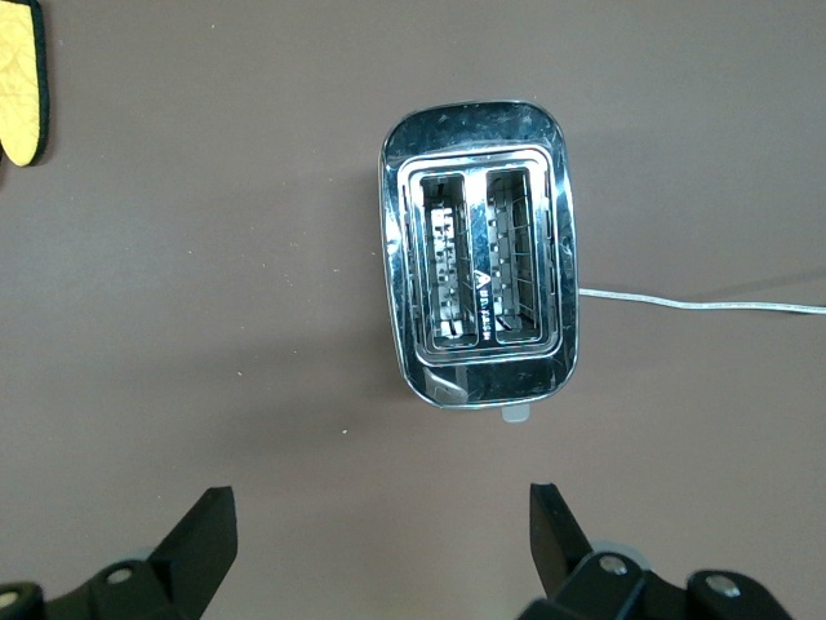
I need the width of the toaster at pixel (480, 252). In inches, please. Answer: ~6.1 inches.
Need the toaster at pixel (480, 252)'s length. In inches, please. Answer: ~9.6 inches.
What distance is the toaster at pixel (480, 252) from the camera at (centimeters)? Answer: ~40.2 centimeters.
